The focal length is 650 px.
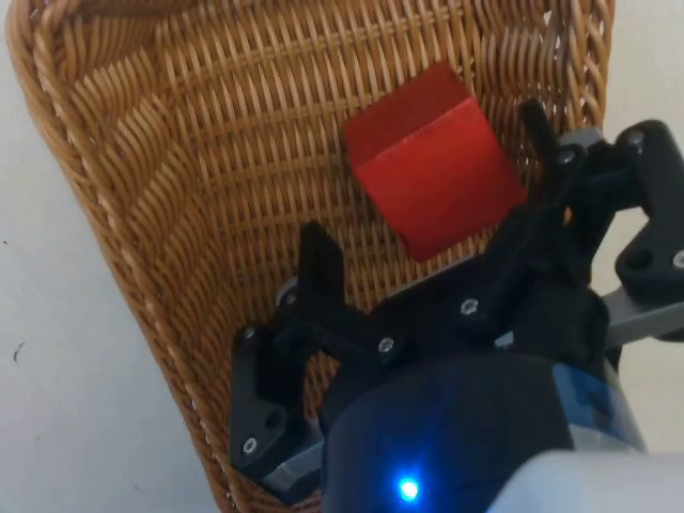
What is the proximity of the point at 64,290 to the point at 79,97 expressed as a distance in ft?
0.47

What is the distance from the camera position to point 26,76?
208 mm

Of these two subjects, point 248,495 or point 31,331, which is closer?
point 248,495

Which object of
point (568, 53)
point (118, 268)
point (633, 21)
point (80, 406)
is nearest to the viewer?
point (568, 53)

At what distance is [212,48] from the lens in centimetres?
25.9

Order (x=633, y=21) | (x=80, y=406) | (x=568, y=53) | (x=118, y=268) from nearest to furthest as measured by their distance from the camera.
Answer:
1. (x=568, y=53)
2. (x=118, y=268)
3. (x=633, y=21)
4. (x=80, y=406)

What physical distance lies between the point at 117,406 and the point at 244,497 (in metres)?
0.11

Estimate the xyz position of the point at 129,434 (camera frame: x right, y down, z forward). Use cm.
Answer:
(-13.0, 10.1, 39.7)

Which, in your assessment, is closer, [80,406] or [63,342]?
[63,342]

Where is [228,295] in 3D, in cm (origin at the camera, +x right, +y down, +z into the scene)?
(-5.6, 1.3, 31.6)

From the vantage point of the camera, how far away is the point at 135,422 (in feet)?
1.28

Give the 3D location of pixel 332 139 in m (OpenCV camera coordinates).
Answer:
(-0.005, -0.056, 0.282)

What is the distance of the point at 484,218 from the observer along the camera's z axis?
23.6 centimetres

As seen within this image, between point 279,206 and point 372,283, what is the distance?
0.206 ft

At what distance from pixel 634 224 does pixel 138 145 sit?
0.24 m

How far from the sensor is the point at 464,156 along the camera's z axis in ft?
0.73

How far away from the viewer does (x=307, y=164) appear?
0.941 feet

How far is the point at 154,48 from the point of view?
0.849 ft

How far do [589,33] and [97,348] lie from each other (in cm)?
28.5

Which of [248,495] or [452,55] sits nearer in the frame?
[452,55]

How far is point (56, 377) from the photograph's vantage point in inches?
14.52

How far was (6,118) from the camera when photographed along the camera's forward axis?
0.28 m

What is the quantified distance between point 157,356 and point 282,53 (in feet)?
0.44
